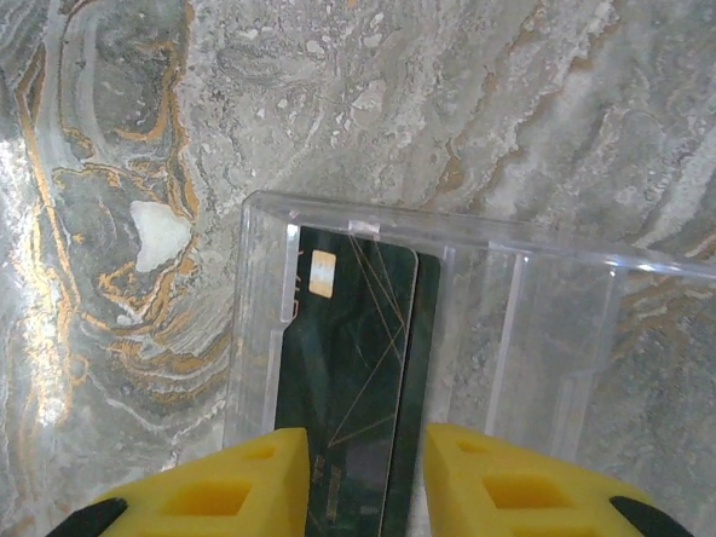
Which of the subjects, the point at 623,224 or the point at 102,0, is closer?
the point at 102,0

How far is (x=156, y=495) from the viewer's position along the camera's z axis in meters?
0.065

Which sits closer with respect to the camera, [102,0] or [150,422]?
[102,0]

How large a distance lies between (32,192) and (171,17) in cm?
6.6

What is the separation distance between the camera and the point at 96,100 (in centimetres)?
13.5

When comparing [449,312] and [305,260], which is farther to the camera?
[449,312]

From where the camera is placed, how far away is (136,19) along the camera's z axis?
13.2 cm

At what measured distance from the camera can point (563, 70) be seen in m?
0.141

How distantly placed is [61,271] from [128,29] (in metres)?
0.074

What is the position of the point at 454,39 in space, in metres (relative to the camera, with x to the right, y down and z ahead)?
(0.028, -0.068, 0.138)

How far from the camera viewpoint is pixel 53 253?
14.2 centimetres

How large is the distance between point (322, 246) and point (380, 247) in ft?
0.057

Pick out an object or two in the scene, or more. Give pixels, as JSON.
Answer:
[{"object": "clear tray", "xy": [538, 336]}]

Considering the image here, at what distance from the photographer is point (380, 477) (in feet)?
0.369

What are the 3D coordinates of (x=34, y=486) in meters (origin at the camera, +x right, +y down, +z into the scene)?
(-0.106, 0.072, 0.154)

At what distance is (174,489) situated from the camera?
6.7cm

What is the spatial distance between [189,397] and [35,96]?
0.100 meters

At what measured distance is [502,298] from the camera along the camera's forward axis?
0.152 meters
